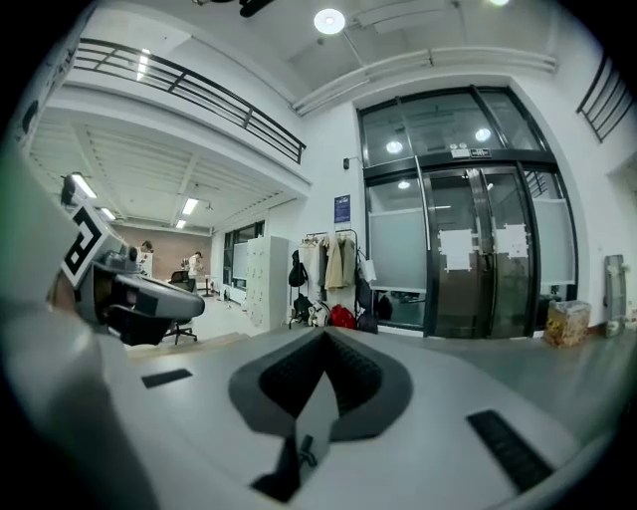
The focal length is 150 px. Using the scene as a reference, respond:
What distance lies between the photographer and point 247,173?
1976 mm

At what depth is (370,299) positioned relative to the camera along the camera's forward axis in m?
1.793

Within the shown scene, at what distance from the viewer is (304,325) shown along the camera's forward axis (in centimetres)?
238.8

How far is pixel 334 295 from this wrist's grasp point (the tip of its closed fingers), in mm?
2324

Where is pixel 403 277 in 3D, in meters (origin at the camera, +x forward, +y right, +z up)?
(2.108, 1.236, -0.390)

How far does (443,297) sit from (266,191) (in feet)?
12.712

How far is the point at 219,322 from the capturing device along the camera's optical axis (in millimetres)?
2685

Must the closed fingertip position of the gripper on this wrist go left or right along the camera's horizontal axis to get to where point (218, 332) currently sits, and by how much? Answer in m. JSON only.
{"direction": "left", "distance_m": 1.898}

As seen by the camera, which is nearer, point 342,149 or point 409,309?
point 409,309

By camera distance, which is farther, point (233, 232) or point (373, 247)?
point (233, 232)

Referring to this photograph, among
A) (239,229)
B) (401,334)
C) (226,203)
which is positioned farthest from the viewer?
(239,229)

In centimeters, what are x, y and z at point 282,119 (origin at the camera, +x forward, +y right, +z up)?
(263.8, -90.4, 297.1)

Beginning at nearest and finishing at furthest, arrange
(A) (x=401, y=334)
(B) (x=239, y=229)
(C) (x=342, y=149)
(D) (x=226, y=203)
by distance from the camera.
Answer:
1. (A) (x=401, y=334)
2. (C) (x=342, y=149)
3. (D) (x=226, y=203)
4. (B) (x=239, y=229)

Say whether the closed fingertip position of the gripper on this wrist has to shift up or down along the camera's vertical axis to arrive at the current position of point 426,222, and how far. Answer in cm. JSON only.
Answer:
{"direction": "up", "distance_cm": 47.8}

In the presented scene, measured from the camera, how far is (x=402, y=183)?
2.199 m

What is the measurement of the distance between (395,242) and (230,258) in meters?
5.677

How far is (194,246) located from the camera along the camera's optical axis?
5.330m

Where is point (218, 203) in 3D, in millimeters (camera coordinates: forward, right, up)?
(3519, -2852, 1321)

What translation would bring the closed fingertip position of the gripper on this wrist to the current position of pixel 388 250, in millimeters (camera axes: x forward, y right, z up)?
(2164, 1059, 75)

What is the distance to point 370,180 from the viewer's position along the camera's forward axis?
97.44 inches

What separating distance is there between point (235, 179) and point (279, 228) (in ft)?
4.507

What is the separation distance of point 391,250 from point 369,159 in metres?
1.758

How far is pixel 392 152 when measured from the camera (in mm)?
2275

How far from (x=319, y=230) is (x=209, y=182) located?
2483 millimetres

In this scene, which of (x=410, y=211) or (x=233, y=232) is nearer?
(x=410, y=211)

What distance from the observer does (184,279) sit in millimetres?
1774

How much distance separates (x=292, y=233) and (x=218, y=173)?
72.27 inches
